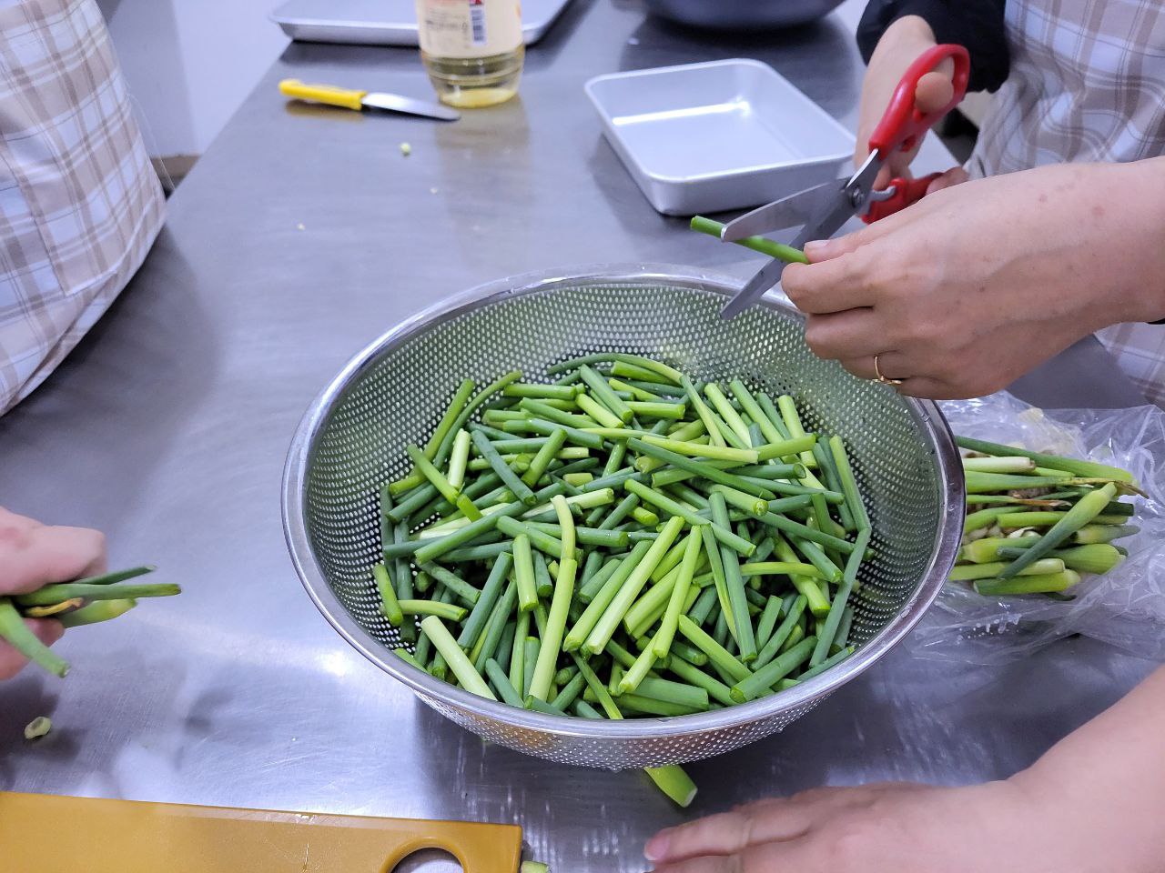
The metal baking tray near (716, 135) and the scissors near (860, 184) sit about 15.3 inches from each other.
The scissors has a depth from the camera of 24.8 inches.
